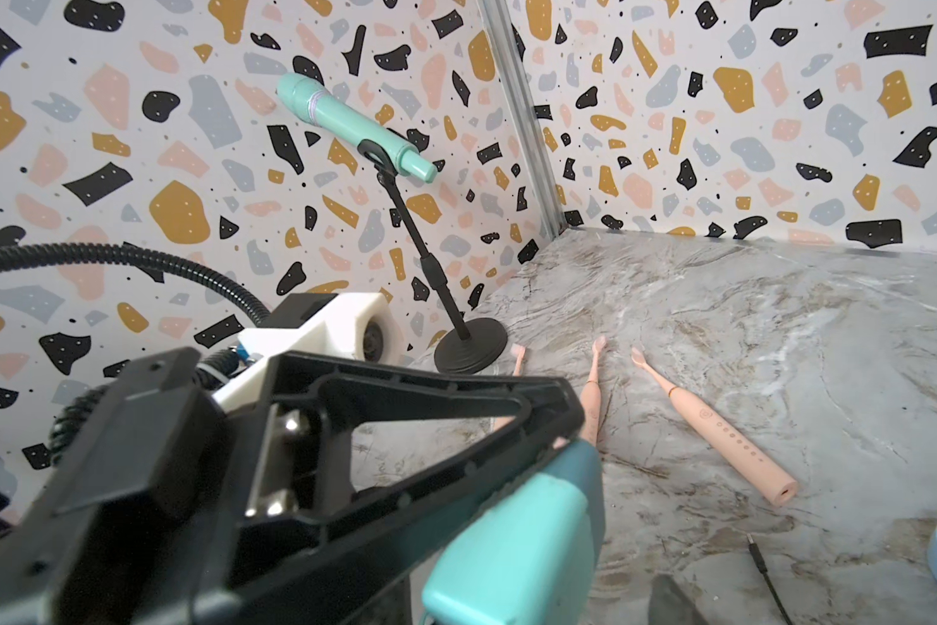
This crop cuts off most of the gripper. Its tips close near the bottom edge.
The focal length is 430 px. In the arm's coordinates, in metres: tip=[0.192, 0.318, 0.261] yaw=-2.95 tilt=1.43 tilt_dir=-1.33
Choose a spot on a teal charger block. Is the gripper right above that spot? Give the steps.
Teal charger block: at (506, 589)
Going straight down, the gripper lands at: (532, 600)
Error right in the image ≈ 0.000 m
Error up in the image ≈ -0.005 m, after correcting for the viewing angle (in raw pixels, the point is above the landing spot)
Image right, in the arm's axes = (cos(yaw), sin(yaw)) = (cos(-2.95), sin(-2.95)) = (-0.982, -0.190)
Image up, in the arm's axes = (-sin(yaw), cos(yaw)) = (0.190, -0.982)
Move = error right × image right + error up × image up = 0.000 × (-0.982, -0.190) + (-0.005) × (0.190, -0.982) = (-0.001, 0.005) m
Target = tip + move = (0.192, 0.318) + (-0.001, 0.005) = (0.191, 0.323) m
Distance to move = √((-0.001)² + 0.005²) = 0.005 m
Lined up (within 0.02 m)? 0.005 < 0.02, so yes
